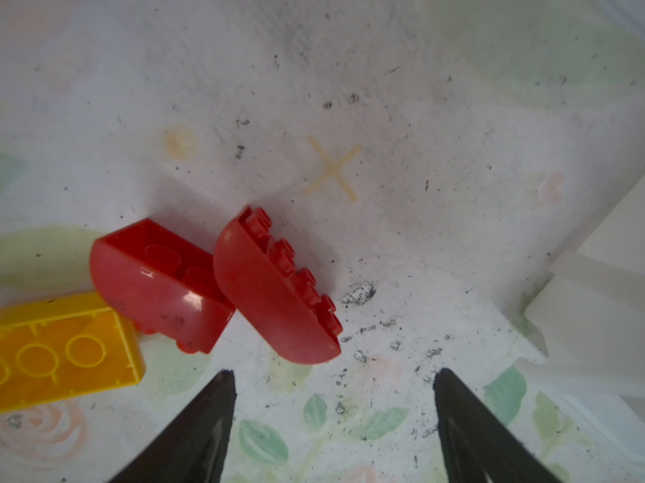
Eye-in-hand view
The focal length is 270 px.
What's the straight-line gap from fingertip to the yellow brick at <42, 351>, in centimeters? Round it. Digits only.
11

